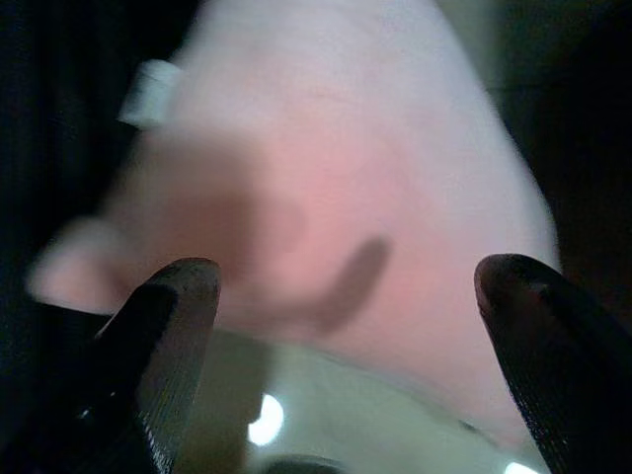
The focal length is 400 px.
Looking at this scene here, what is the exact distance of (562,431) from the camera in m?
0.071

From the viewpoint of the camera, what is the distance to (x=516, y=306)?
0.276ft

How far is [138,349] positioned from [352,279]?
0.107 metres

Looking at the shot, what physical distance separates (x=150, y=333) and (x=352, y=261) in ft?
0.336

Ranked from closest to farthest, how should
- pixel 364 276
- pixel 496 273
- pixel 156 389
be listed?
pixel 156 389
pixel 496 273
pixel 364 276

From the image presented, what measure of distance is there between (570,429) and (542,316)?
0.76 inches

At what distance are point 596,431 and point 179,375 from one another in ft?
0.239

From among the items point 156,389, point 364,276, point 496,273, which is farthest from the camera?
point 364,276

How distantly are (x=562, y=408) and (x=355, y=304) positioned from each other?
0.100 meters

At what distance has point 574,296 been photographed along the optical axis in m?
0.074

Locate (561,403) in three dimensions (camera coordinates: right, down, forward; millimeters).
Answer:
(44, 30, 72)

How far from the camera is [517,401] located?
0.087m

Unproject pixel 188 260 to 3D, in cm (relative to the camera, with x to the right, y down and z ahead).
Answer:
(-3.2, 0.6, 9.9)

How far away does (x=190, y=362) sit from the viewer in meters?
0.085

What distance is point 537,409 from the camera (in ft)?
0.259

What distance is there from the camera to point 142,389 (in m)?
0.062

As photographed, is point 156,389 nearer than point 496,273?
Yes

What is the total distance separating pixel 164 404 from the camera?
0.071 meters

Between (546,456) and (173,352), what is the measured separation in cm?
7.3

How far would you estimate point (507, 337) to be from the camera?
0.090 meters

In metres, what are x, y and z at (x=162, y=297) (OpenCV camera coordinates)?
(-0.029, 0.012, 0.076)

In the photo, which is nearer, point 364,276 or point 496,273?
point 496,273
